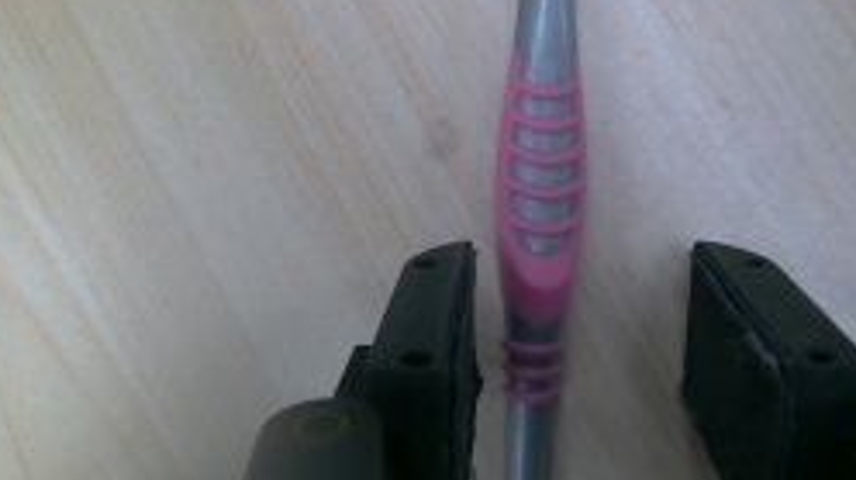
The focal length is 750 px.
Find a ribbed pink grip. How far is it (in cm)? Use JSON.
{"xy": [540, 236], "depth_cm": 11.2}
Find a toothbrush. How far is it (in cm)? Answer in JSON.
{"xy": [540, 143], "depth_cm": 11.2}
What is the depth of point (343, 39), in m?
0.122
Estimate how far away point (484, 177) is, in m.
0.119
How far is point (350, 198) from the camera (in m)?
0.121
